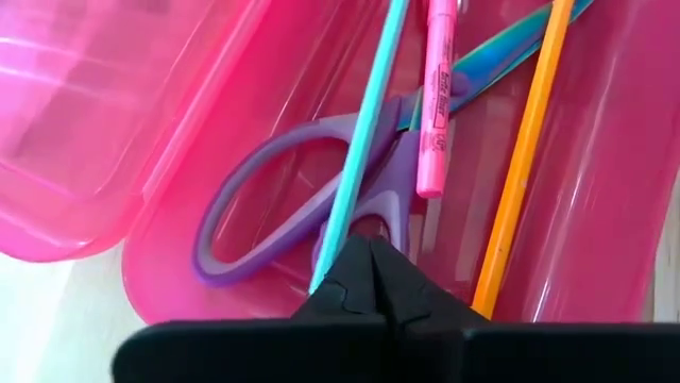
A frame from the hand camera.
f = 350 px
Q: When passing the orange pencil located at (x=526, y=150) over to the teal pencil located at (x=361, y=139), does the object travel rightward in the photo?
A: no
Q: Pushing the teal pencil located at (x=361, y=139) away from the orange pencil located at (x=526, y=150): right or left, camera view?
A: left
